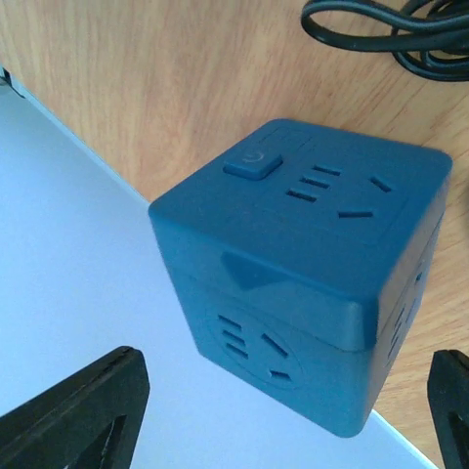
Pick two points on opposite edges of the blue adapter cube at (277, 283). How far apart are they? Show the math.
True size ≈ 7.9 cm
Edges: (252, 384), (318, 126)
Size in the image = √((318 - 252)² + (384 - 126)²) = 266 px
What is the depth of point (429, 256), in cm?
11.0
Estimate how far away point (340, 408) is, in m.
0.092
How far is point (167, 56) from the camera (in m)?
0.139
